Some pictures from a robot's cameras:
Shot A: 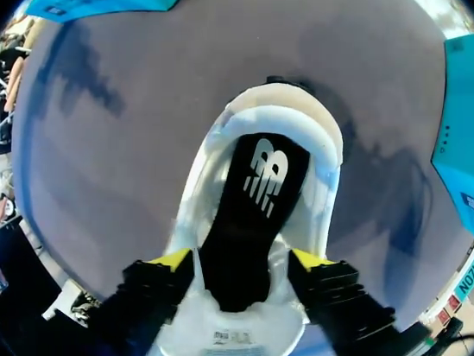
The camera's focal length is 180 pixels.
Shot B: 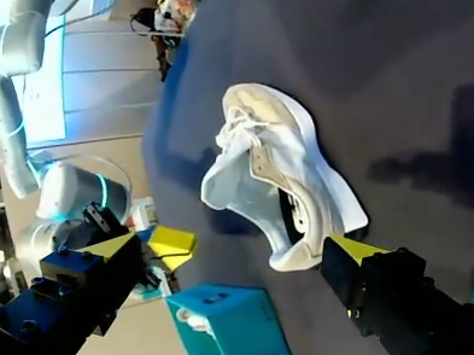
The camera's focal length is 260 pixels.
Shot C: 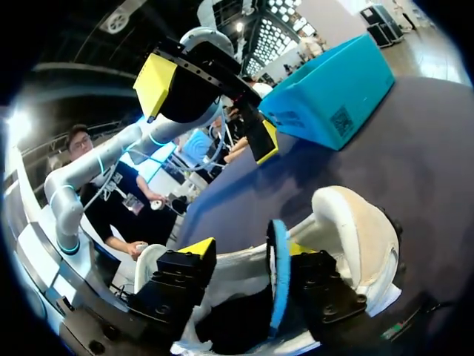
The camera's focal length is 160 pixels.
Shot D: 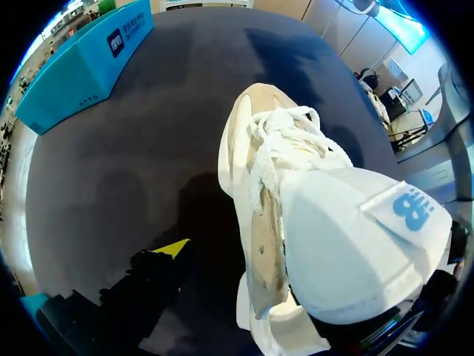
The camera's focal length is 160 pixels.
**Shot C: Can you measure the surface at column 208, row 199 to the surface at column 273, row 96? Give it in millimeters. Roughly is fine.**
533

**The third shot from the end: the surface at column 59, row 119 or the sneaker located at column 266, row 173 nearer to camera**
sneaker located at column 266, row 173

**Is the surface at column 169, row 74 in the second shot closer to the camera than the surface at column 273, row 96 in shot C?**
no

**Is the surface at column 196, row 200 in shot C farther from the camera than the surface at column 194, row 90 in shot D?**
yes

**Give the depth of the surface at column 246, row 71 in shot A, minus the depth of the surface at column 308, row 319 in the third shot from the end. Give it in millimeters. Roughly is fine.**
-248

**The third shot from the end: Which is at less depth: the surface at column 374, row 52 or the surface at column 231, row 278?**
surface at column 374, row 52

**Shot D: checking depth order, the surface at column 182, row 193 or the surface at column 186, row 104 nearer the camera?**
surface at column 182, row 193

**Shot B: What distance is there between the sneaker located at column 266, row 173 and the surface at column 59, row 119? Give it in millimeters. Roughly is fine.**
2030

